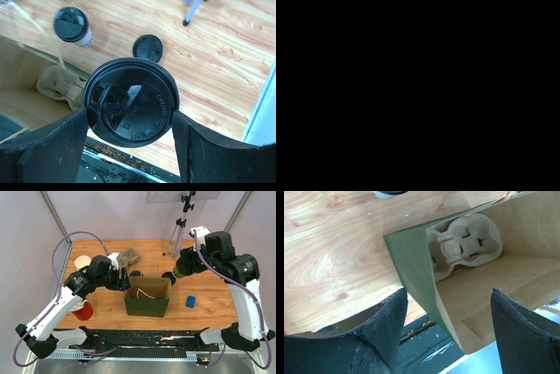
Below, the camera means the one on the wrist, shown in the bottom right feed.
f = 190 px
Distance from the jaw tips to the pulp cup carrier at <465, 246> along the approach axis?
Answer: 214 mm
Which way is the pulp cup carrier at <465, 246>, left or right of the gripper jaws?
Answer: Right
